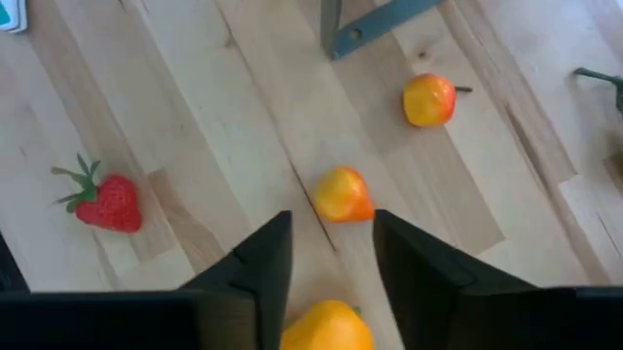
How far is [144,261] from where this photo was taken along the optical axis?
0.636 ft

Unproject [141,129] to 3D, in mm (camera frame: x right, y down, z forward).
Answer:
(-104, -27, 196)

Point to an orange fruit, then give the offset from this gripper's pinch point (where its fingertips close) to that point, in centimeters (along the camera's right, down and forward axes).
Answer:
[326, 326], offset (-0.2, 6.0, 5.2)

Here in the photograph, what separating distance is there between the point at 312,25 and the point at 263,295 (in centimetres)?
17.6

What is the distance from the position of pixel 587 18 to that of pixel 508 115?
0.252ft

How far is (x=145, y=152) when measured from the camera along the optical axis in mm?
195

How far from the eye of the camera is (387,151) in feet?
0.634

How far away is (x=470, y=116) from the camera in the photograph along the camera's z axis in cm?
19.3

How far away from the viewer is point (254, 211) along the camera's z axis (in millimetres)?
193

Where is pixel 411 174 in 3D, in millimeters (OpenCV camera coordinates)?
(61, 1, 193)

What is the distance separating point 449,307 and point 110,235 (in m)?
0.201

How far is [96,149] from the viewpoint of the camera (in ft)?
0.643

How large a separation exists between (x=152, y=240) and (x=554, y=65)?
269 millimetres

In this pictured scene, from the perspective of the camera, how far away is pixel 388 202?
19.2 cm

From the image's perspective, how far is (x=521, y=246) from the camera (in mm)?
190
